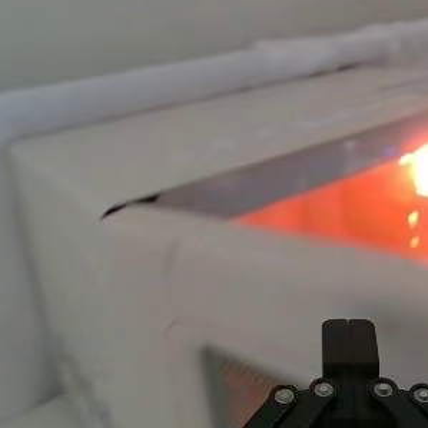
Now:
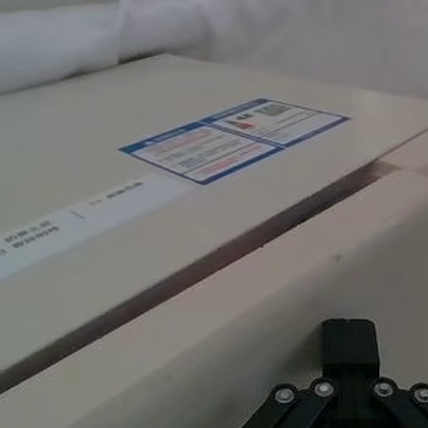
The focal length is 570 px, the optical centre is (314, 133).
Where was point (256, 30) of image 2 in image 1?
[413, 55]
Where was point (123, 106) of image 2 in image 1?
[359, 81]
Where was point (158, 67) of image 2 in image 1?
[363, 70]
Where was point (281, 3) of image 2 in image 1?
out of view
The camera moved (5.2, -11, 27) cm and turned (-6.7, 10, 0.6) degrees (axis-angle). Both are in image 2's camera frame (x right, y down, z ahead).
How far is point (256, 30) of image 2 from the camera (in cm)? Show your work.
Match in image 1: (413, 55)
Lens distortion: small
With the camera's turn undone = (413, 55) rotated by (6.7, -10, -0.6) degrees = (312, -13)
Disparity in x = 312 - 256 = 56 px
Pixels from centre = 312 - 314 = -2 px
Depth = (focal length × move right - pixels from centre × move ahead) / disparity = (570 × 5.2 - (-2) × 27) / 56 = (2964 - (-54)) / 56 = 3018 / 56 = 53.9 cm
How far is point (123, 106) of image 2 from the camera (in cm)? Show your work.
Match in image 1: (359, 81)
Lens distortion: small
With the camera's turn undone = (359, 81) rotated by (6.7, -10, -0.6) degrees = (258, 12)
Disparity in x = 258 - 123 = 135 px
Pixels from centre = 258 - 314 = -56 px
Depth = (focal length × move right - pixels from centre × move ahead) / disparity = (570 × 5.2 - (-56) × 27) / 135 = (2964 - (-1512)) / 135 = 4476 / 135 = 33.2 cm
